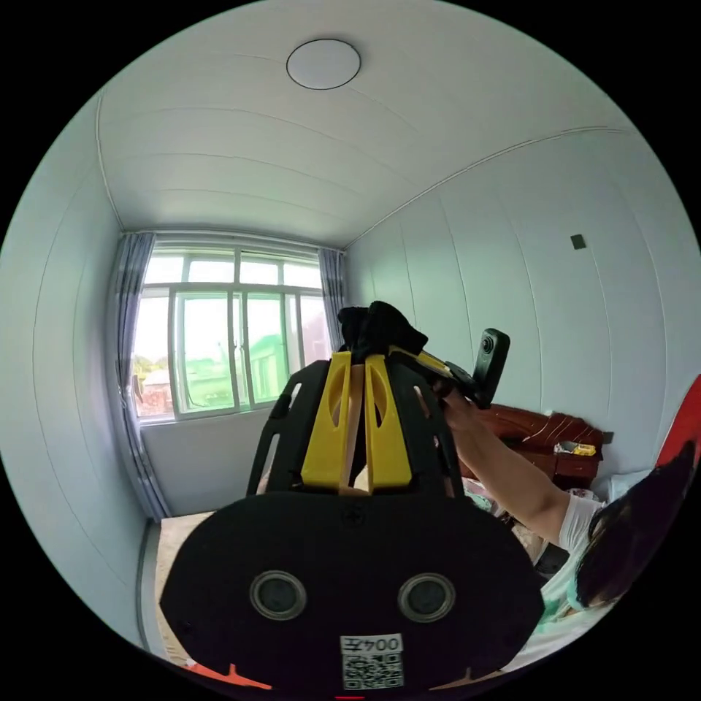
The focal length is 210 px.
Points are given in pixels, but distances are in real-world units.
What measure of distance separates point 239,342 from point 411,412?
9.158 ft

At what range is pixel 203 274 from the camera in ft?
7.177

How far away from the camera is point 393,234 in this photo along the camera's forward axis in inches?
96.77

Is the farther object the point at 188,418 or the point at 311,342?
the point at 311,342

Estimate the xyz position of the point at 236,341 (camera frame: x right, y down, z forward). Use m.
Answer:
(-1.516, -0.184, 2.402)

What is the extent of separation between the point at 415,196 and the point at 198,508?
479.1cm

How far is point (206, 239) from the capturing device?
207.4 centimetres

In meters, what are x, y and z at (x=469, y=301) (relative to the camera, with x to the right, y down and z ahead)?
(1.111, -0.515, 1.749)

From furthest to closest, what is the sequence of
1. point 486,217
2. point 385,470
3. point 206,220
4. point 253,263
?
point 253,263 → point 206,220 → point 486,217 → point 385,470

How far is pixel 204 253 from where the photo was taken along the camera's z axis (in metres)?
2.195

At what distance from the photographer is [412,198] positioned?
213.5 centimetres

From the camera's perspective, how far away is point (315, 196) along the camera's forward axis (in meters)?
2.008

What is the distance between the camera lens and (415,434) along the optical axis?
0.074 metres

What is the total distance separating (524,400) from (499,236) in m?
1.476

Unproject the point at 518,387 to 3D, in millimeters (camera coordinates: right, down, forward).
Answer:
(1377, 266, 1384)

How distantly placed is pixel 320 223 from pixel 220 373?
2447 mm

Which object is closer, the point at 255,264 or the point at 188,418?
the point at 188,418

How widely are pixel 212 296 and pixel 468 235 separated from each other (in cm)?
309.3

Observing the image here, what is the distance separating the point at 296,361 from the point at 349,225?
2.154 metres

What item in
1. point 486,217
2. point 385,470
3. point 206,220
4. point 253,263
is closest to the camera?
point 385,470

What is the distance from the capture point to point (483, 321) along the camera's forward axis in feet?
5.433

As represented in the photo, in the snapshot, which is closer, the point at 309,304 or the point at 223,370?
the point at 223,370

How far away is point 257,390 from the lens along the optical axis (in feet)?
8.176
